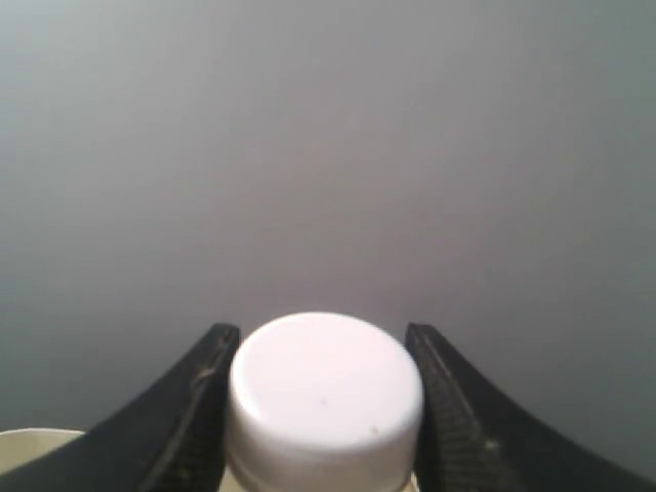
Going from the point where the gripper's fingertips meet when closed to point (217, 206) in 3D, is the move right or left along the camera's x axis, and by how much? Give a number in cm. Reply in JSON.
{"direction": "left", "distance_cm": 14.2}

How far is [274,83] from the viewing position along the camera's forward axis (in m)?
0.63

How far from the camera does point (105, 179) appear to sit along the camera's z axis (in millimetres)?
661

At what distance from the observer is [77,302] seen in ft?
2.29

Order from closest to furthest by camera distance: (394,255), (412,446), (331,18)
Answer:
(412,446) → (331,18) → (394,255)

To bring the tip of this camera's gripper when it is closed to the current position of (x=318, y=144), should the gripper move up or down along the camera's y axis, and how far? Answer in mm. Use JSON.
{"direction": "up", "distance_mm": 135}

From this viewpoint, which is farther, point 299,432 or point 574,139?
point 574,139

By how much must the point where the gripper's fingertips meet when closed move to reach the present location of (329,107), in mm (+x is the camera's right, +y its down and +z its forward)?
(5, -179, 513)

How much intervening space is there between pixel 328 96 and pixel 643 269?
1.534 feet

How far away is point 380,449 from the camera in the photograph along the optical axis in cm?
7.2

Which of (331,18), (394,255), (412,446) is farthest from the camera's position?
(394,255)

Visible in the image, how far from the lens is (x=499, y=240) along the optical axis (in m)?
0.66

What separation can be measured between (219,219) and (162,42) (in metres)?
0.23

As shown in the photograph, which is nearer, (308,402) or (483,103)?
(308,402)

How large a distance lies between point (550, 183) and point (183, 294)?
1.652ft

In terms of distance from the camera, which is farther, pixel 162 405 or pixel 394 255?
pixel 394 255

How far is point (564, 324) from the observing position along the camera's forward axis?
2.248ft

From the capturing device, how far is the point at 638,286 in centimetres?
67.3

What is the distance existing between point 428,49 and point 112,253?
0.49 m

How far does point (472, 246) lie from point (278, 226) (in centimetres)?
25.7

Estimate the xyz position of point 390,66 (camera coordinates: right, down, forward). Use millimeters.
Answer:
(78, -195, 622)

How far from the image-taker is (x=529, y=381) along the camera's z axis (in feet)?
2.30

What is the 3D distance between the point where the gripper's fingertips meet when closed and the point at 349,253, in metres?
0.55

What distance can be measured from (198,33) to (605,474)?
647 millimetres

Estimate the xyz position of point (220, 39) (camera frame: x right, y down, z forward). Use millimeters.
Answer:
(-129, -227, 622)

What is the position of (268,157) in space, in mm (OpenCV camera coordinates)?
(-75, -86, 648)

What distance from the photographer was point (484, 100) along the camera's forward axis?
24.71 inches
